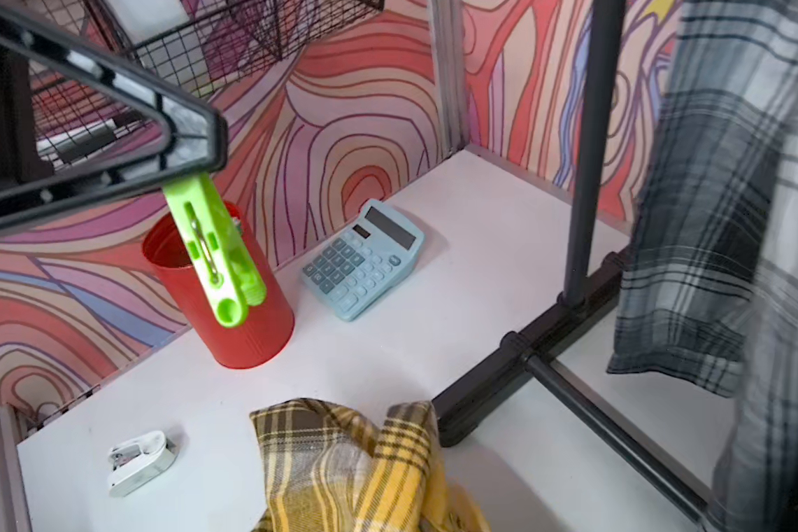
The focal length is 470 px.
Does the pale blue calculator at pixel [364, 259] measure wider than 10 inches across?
no
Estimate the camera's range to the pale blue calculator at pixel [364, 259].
24.1 inches
